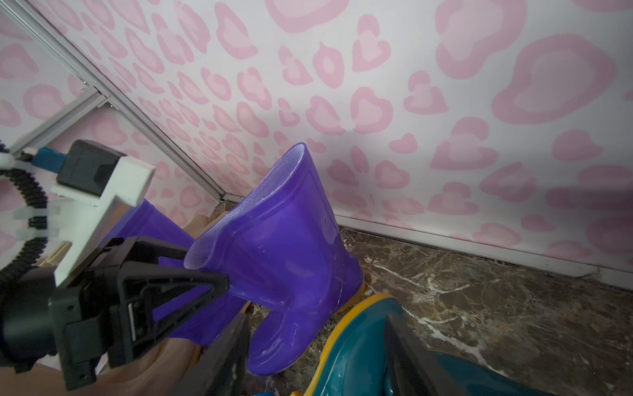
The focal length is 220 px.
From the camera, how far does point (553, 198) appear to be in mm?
258

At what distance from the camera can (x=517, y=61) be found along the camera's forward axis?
0.184 m

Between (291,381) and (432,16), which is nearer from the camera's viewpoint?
(432,16)

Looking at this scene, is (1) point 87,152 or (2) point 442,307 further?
(2) point 442,307

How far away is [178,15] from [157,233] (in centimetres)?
29.0

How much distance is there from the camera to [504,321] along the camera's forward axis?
29.3cm

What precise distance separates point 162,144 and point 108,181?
23.20 inches

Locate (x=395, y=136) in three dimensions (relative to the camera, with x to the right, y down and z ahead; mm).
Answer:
(109, -77, 293)

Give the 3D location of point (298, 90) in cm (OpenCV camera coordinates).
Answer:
(-2.2, -14.2, 31.1)

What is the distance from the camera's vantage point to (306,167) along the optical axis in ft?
0.694

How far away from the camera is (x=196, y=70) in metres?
0.375

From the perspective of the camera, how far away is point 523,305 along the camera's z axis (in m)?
0.294

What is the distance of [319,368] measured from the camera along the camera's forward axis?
286 millimetres

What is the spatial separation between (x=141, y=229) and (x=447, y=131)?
16.52 inches

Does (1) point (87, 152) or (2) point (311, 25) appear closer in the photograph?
(1) point (87, 152)

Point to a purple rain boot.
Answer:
(284, 239)

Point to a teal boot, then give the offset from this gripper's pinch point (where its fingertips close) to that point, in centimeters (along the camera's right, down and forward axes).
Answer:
(359, 343), offset (5.7, 11.9, 18.4)

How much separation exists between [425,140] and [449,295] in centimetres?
22.2

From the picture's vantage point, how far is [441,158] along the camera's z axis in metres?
0.287
